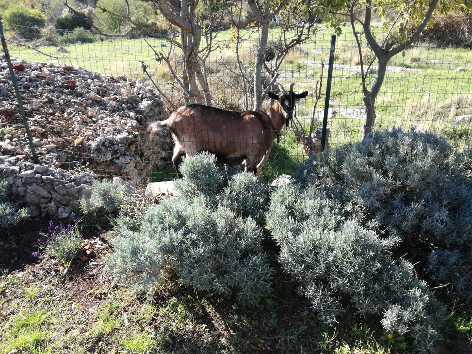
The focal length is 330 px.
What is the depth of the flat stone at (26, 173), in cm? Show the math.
Edge pixels: (18, 174), (34, 174)
True size ≈ 23.2 cm
Apparent size = 34 − 18 = 16 px
Distance = focal length × true size / apparent size = 330 × 23.2 / 16 = 478.5 cm
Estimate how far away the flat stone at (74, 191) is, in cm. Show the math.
Edge pixels: (67, 191), (81, 188)
True size ≈ 19.9 cm
Apparent size = √((81 − 67)² + (191 − 188)²) = 14 px
Distance = focal length × true size / apparent size = 330 × 19.9 / 14 = 469.1 cm
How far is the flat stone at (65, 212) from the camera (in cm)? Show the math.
Edge pixels: (57, 212), (71, 212)
True size ≈ 18.7 cm
Apparent size = 71 − 57 = 14 px
Distance = focal length × true size / apparent size = 330 × 18.7 / 14 = 440.8 cm
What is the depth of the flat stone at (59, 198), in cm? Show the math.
Edge pixels: (51, 192), (66, 203)
True size ≈ 26.3 cm
Apparent size = √((66 − 51)² + (203 − 192)²) = 19 px
Distance = focal length × true size / apparent size = 330 × 26.3 / 19 = 456.8 cm
